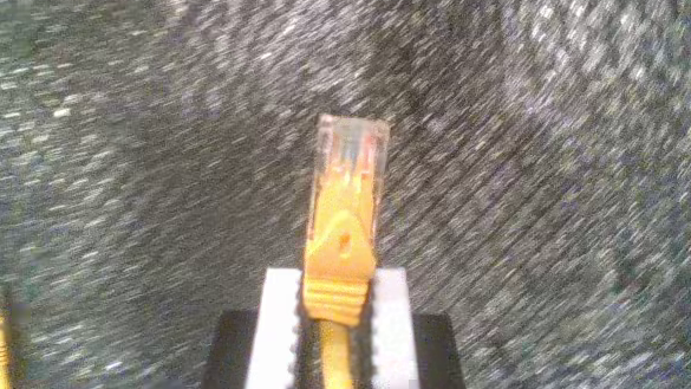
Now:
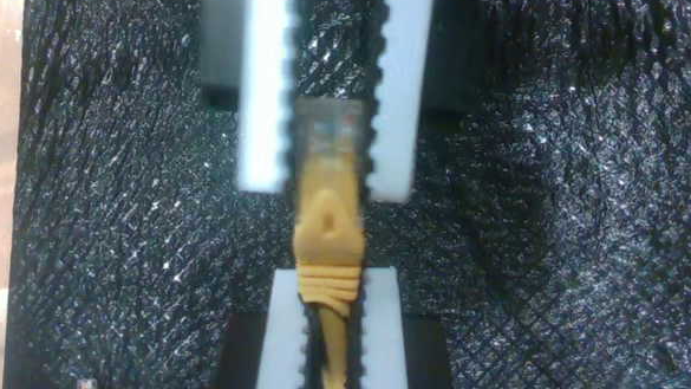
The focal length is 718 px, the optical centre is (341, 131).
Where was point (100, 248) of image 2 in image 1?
out of view
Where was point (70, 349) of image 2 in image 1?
out of view
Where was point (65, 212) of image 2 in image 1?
out of view
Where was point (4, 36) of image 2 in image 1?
out of view
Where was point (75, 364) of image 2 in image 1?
out of view
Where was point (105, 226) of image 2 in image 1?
out of view
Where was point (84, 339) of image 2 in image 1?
out of view
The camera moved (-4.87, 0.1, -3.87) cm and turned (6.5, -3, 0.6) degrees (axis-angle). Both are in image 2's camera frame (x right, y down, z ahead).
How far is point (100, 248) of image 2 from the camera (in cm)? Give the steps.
Match in image 1: out of view, so can't triangulate
Estimated depth ≈ 39.1 cm
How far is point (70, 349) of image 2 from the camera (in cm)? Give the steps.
Match in image 1: out of view, so can't triangulate
Estimated depth ≈ 38.9 cm
